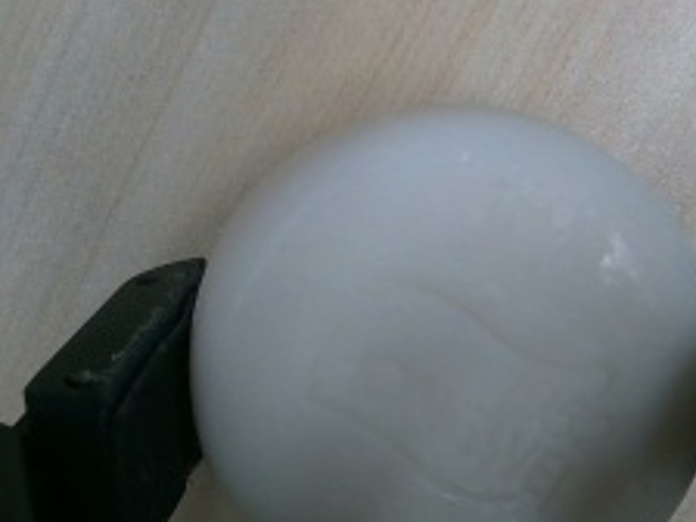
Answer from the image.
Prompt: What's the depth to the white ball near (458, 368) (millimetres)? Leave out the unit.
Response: 73

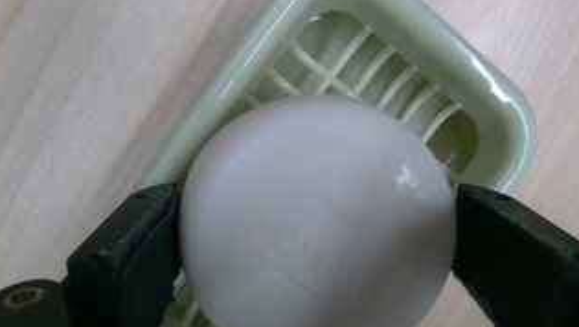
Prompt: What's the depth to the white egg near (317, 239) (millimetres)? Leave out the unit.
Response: 76

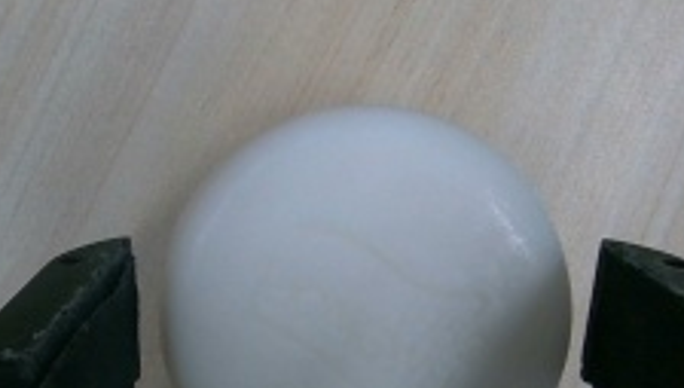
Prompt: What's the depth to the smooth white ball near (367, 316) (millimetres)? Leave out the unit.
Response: 82

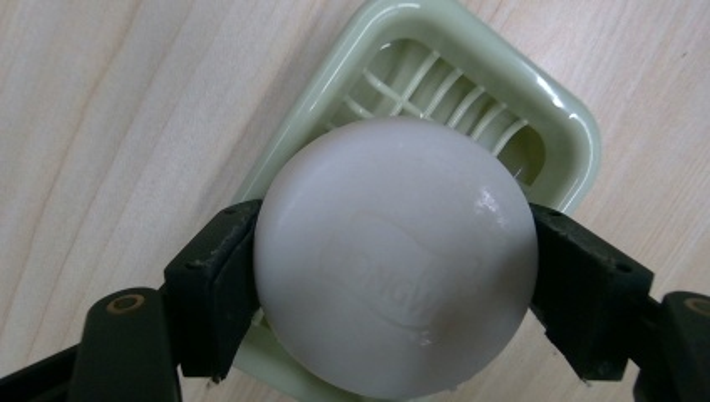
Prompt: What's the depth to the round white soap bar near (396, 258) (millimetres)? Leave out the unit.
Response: 75

